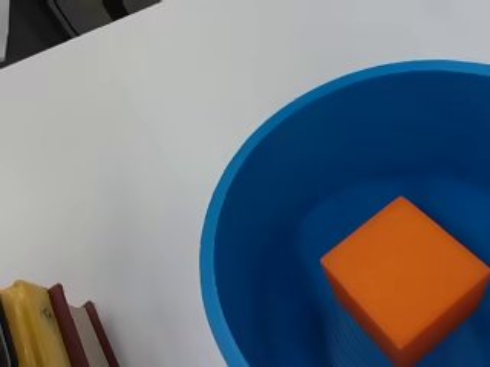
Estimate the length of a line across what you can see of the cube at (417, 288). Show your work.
Real span ≈ 6.9 cm
Edges: (363, 227), (453, 328)
Span in the image = √((453 − 363)² + (328 − 227)²) = 135 px
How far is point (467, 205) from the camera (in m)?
0.260
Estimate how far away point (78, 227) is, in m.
0.354
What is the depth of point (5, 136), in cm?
43.8
